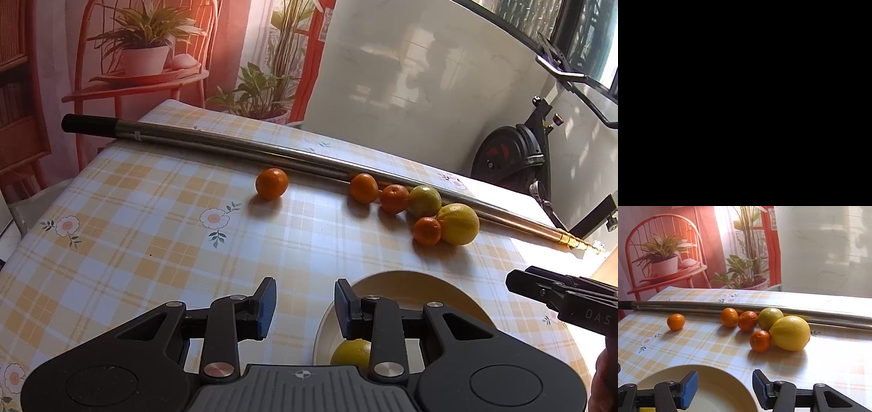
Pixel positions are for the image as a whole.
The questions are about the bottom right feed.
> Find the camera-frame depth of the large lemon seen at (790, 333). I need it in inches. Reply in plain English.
The z-distance from the camera to the large lemon seen at (790, 333) is 10.5 in.
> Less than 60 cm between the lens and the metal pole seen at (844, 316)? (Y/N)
Y.
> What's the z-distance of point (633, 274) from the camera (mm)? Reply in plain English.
Looking through the camera, point (633, 274) is about 846 mm away.
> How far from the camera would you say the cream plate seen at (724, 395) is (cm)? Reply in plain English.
The camera sees the cream plate seen at (724, 395) at a depth of 22.0 cm.
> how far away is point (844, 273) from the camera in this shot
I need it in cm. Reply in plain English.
The z-distance from the camera to point (844, 273) is 125.3 cm.
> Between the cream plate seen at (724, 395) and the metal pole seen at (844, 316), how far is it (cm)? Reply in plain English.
Measured point to point, the metal pole seen at (844, 316) and the cream plate seen at (724, 395) are 25.5 cm apart.
